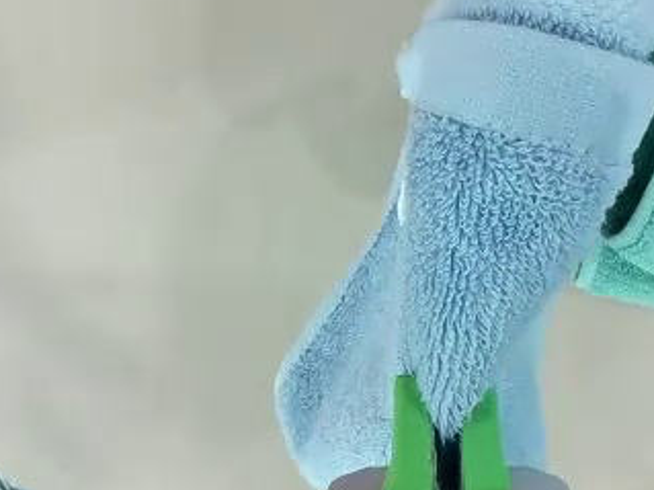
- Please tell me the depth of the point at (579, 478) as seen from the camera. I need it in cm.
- approximately 43.5cm
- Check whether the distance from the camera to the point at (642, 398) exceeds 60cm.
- no
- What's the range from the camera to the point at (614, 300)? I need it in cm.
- approximately 37.5cm
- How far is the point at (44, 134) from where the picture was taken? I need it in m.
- approximately 0.431m
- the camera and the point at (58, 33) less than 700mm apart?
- yes
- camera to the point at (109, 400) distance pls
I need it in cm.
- approximately 51.7cm
